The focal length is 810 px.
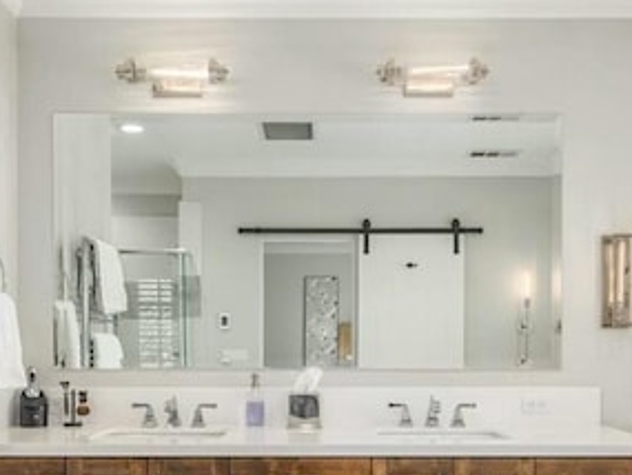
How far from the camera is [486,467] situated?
249 centimetres

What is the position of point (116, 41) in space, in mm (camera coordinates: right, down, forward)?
(-767, -752, 3326)

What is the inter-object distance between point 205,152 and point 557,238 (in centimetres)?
143

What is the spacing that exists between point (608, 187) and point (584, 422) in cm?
93

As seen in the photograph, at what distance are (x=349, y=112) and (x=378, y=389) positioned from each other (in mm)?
1090

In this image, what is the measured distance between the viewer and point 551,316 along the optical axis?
3123 millimetres

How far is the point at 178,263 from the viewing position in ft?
10.6

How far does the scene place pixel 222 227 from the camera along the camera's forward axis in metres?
3.23

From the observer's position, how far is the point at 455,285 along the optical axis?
3.15 meters

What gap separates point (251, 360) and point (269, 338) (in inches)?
4.4

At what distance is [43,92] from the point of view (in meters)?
3.32

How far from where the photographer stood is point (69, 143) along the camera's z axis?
3.32m

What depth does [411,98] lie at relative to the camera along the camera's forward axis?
3.23 meters

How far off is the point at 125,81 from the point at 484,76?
4.54ft

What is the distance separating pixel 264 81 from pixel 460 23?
80 cm

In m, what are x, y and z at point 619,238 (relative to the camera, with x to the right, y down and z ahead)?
(1.19, 0.00, 3.11)

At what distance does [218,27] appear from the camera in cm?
330

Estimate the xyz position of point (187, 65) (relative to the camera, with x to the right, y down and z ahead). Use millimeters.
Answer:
(-491, -658, 3289)
